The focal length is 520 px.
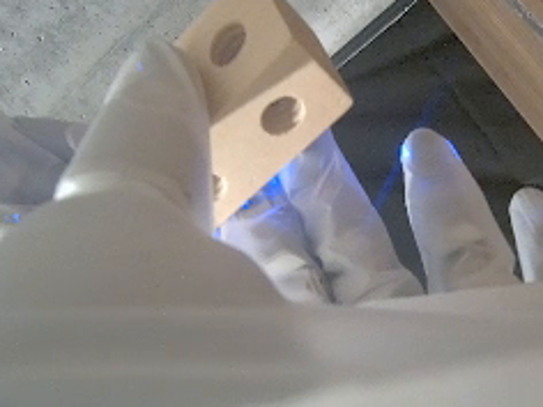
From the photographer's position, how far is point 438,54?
0.699 meters

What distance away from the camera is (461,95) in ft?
2.120

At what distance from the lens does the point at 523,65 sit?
419 millimetres

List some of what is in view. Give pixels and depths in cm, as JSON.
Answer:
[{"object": "block", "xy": [261, 88], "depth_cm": 13.1}]

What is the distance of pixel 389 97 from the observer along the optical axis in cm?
73.0

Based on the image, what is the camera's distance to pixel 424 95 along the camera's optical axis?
688 mm

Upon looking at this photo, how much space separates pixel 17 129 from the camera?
249 millimetres

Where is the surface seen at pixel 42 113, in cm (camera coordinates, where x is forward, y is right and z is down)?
(84.6, -31.7, -11.4)

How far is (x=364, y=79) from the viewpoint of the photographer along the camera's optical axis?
0.775m

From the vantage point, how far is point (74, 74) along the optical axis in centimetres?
81.4
